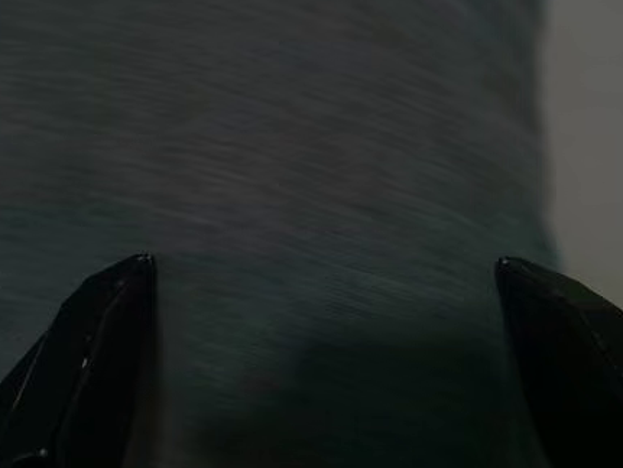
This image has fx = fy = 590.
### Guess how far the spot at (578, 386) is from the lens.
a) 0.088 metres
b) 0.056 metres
a

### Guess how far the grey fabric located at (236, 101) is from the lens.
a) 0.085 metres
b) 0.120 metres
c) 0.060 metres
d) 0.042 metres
b

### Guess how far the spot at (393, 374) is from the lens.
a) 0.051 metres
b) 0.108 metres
b

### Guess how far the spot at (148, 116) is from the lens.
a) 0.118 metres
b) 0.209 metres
a

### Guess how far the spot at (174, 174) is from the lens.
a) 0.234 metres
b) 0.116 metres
b

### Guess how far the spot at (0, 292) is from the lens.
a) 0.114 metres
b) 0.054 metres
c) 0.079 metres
a

